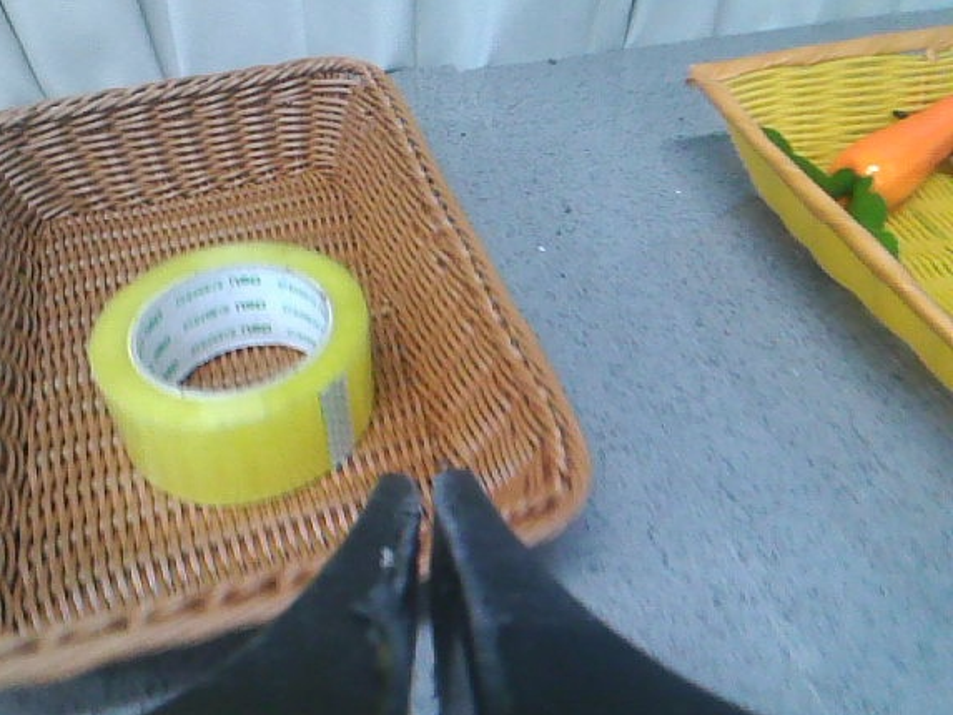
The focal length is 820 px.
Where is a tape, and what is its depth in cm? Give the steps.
Location: (245, 444)
Opposite edges: (108, 405), (370, 340)
Apparent span = sqrt((370 - 108)^2 + (405 - 340)^2) = 270 px
True span ≈ 10.0 cm
Distance = focal length * true span / apparent span = 820 * 10.0 / 270 = 30.4 cm
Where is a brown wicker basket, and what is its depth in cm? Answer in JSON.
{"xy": [42, 566], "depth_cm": 31.0}
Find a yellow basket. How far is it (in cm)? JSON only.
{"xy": [825, 95], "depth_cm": 48.7}
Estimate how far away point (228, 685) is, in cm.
6.1
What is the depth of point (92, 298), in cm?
41.8
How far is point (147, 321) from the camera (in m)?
0.338
